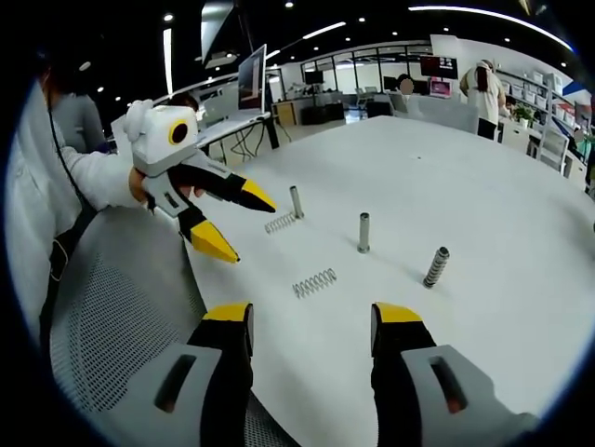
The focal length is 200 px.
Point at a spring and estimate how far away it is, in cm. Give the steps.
Location: (325, 278)
Edges: (294, 293), (335, 274)
Size in the image = sqrt((335 - 294)^2 + (293 - 274)^2) = 45 px
True size ≈ 5.4 cm
Distance from the camera = focal length * true size / size in the image = 200 * 5.4 / 45 = 24.0 cm
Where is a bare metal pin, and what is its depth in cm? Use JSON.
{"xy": [298, 211], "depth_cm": 33.5}
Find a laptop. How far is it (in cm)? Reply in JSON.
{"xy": [251, 112], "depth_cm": 61.8}
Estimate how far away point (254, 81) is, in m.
0.540
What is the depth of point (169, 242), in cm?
31.5
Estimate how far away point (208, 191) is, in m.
0.224
